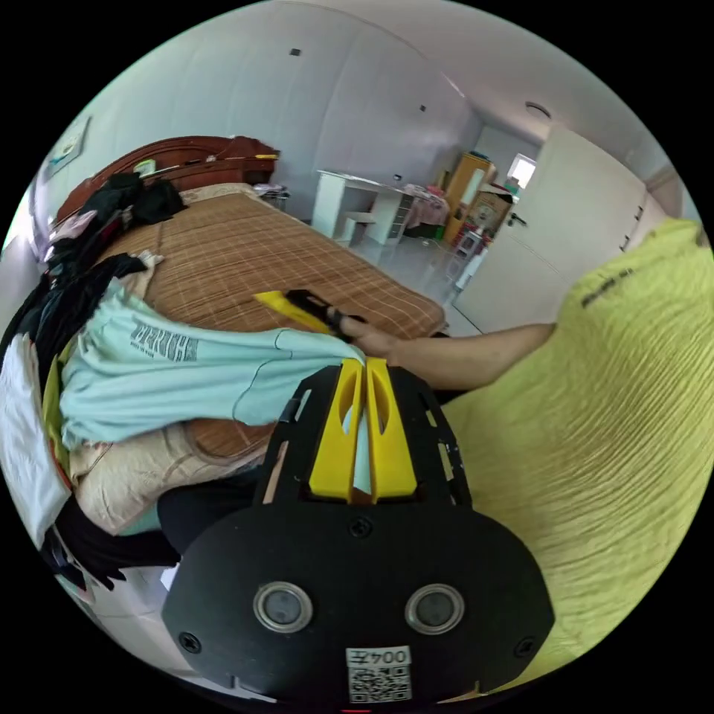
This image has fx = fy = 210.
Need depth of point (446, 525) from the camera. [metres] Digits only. 0.045
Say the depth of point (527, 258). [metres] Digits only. 1.200
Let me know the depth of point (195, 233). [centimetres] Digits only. 67.7
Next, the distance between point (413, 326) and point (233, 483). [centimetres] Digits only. 52.1
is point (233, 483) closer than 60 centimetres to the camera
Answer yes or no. yes
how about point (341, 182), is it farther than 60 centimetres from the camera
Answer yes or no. yes
